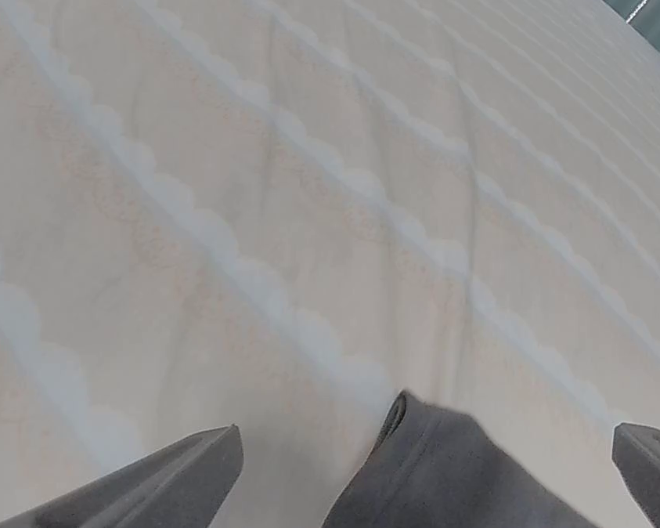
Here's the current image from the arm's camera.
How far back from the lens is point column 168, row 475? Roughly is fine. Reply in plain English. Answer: Depth: 76 mm.
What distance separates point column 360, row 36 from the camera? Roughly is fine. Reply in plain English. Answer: Its depth is about 287 mm.
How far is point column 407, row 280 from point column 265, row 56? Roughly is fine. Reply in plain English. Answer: About 168 mm, straight-line.
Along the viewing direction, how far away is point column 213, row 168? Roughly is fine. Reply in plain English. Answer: It's about 189 mm away.
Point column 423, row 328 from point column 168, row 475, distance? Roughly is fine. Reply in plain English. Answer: Roughly 126 mm in a straight line.
